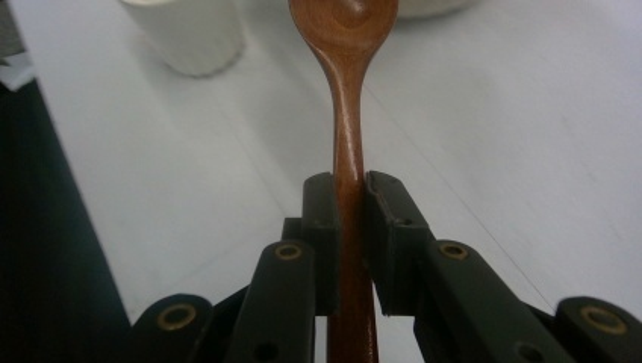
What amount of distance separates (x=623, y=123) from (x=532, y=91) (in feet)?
0.18

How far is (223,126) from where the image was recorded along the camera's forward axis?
0.739ft

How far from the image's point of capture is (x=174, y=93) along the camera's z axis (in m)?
0.24

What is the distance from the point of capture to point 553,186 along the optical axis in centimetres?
19.2

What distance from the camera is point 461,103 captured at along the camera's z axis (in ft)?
0.70

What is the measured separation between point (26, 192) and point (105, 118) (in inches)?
5.82

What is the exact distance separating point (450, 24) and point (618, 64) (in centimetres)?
11.0

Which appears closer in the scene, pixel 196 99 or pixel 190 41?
pixel 190 41

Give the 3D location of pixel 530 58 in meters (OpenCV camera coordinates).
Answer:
(0.142, -0.083, 0.221)

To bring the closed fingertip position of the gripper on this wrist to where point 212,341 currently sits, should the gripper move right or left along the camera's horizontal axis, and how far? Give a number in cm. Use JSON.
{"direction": "left", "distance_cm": 2.7}

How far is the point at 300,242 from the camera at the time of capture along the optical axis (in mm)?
73

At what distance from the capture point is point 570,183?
0.19 metres

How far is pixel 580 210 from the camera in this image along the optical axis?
0.613 feet

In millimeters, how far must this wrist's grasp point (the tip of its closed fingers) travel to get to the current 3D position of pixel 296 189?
97

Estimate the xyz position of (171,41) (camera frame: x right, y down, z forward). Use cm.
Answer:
(-9.2, -8.7, 20.4)

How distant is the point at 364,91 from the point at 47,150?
1.018 ft

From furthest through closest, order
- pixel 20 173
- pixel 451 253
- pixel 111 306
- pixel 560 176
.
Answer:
1. pixel 20 173
2. pixel 111 306
3. pixel 560 176
4. pixel 451 253

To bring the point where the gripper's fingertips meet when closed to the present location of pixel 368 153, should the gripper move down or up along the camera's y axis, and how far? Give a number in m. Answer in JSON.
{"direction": "up", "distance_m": 0.024}

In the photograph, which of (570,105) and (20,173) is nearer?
(570,105)

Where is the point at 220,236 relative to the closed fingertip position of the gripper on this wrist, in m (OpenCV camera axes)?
(-0.070, 0.028, 0.089)

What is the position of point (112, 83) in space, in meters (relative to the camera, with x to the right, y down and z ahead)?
(-0.156, -0.073, 0.246)

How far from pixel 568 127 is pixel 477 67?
68mm

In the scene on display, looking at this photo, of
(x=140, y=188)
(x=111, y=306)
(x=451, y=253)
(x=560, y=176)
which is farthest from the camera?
(x=111, y=306)

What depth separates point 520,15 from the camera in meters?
0.23

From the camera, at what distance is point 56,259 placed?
0.937ft

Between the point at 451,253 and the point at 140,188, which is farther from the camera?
the point at 140,188

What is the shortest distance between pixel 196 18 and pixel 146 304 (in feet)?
0.56
